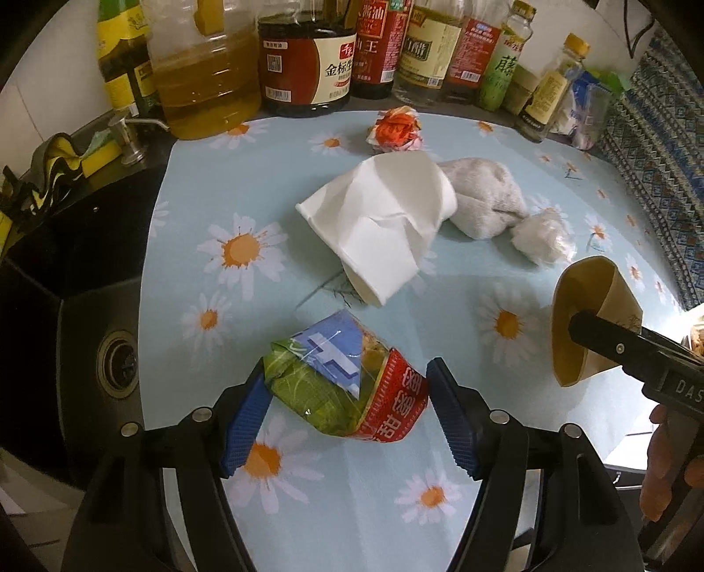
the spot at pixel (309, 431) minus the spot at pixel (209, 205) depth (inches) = -2.0
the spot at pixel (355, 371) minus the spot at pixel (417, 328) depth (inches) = -2.4
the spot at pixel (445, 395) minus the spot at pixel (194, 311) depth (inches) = -2.4
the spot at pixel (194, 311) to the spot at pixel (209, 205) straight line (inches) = 3.5
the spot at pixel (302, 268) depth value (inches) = 6.8
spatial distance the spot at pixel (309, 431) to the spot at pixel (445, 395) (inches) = 3.2
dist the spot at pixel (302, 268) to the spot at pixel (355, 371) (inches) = 3.6
